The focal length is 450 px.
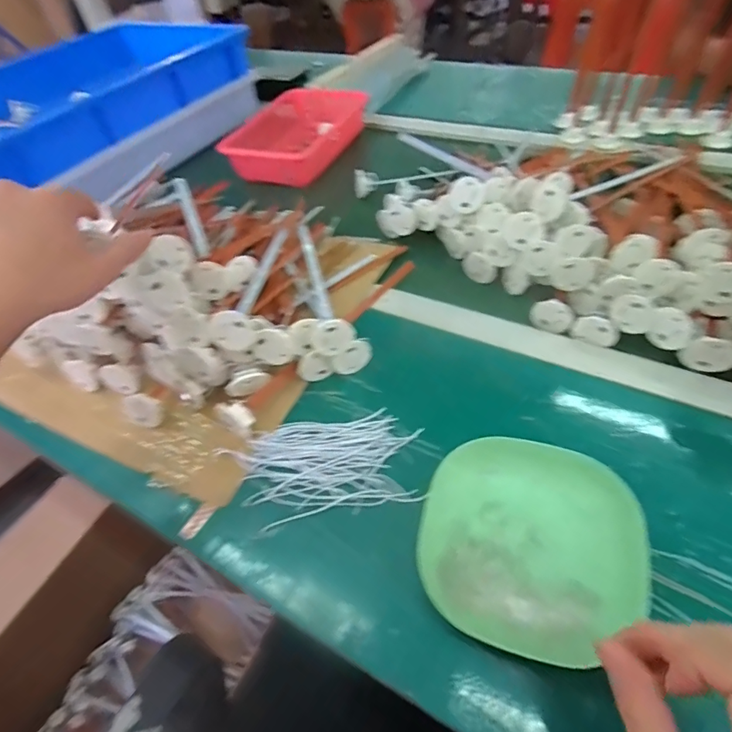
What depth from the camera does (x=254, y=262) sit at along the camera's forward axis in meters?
0.48

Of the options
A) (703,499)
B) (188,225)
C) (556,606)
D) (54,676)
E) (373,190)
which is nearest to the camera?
(556,606)

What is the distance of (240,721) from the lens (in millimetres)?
564

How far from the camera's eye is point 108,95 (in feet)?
2.23

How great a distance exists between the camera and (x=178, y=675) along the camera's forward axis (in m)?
0.46

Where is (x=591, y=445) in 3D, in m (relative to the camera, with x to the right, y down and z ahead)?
(0.193, 0.068, 0.383)

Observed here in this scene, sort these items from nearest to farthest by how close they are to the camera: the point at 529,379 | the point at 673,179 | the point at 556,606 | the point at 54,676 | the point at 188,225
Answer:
the point at 556,606
the point at 529,379
the point at 188,225
the point at 673,179
the point at 54,676

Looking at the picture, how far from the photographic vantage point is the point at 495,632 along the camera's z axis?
292mm

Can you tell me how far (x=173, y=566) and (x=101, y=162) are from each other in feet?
2.71

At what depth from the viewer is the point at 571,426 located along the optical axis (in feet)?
1.30

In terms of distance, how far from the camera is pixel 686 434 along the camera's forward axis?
37.7 cm

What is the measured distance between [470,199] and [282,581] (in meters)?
0.44

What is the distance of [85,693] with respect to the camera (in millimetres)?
903

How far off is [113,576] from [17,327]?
83.0cm

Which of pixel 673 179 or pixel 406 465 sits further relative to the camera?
pixel 673 179

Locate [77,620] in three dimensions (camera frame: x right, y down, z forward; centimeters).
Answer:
(-56.6, 49.8, 87.7)

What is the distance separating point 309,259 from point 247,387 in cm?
18.3

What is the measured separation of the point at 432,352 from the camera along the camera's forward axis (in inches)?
18.00

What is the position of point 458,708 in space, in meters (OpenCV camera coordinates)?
(0.058, 0.216, 0.282)

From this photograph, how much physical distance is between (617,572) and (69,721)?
1105 millimetres

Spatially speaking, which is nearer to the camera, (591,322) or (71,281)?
(71,281)

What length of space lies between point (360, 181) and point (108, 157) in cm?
40.4

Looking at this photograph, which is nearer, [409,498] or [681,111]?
[409,498]
